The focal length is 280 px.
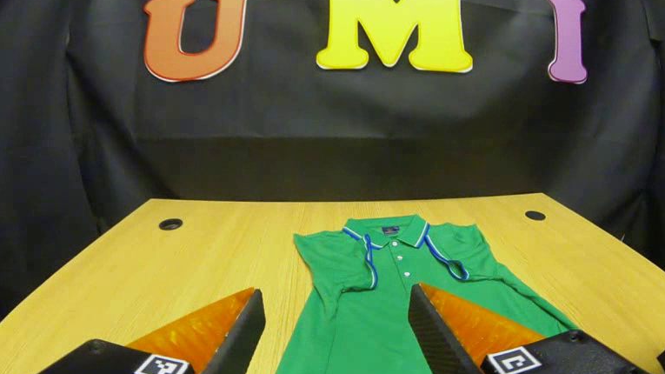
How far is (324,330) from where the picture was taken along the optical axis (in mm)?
303

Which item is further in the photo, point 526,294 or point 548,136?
point 548,136

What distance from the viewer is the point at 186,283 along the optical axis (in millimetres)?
397

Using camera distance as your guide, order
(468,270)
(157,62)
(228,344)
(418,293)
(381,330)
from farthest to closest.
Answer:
(157,62)
(468,270)
(381,330)
(418,293)
(228,344)

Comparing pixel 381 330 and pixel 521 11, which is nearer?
pixel 381 330

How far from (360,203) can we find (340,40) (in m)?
0.429

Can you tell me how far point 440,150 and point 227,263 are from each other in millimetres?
528

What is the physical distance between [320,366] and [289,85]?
55.7 centimetres

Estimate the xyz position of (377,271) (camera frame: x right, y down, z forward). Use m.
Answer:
(0.072, 0.156, 0.428)

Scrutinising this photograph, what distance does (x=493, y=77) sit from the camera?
0.535m

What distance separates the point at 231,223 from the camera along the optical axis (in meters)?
0.612

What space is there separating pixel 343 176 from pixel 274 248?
0.238 meters

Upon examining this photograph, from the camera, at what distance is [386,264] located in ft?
1.463

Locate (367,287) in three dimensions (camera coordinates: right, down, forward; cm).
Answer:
(5.1, 17.0, 38.8)

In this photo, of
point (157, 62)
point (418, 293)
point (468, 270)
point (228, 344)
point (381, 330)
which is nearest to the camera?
point (228, 344)

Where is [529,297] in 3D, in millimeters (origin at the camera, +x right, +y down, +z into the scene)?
(291, 187, 308)

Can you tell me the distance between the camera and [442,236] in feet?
1.675

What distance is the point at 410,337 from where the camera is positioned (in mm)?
284

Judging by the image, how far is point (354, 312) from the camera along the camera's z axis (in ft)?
1.101

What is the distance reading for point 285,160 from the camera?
0.611 m

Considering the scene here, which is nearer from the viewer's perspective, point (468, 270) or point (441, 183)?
point (468, 270)

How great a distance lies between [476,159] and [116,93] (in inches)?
37.16

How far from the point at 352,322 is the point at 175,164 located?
56.9cm
